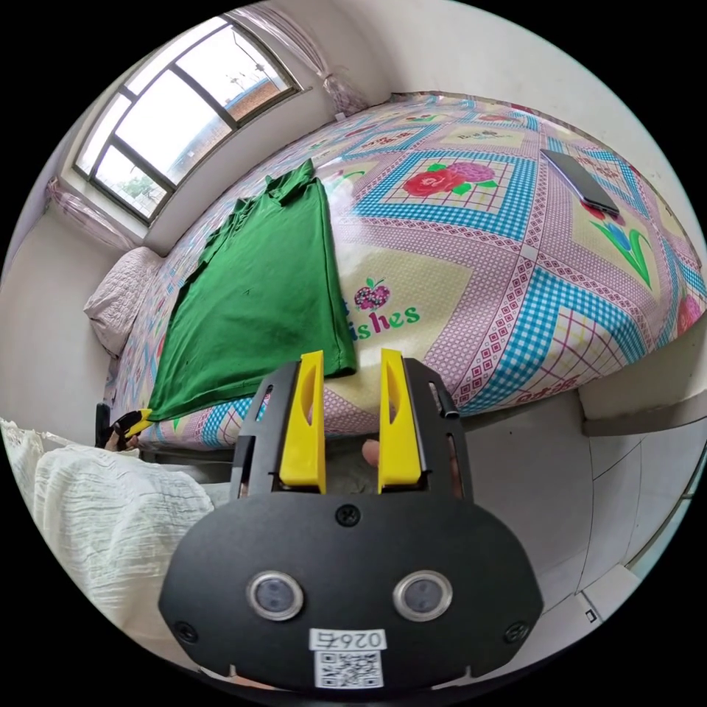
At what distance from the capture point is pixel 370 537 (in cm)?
4.0

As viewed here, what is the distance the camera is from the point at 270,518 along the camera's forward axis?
4.3cm

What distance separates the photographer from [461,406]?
7.71 inches

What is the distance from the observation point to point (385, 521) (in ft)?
0.14

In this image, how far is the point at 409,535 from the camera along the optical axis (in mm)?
40

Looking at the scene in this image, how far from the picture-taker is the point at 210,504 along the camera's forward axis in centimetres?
20.9

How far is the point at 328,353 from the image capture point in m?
0.24

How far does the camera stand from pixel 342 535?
0.04 metres

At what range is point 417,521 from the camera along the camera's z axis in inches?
1.70
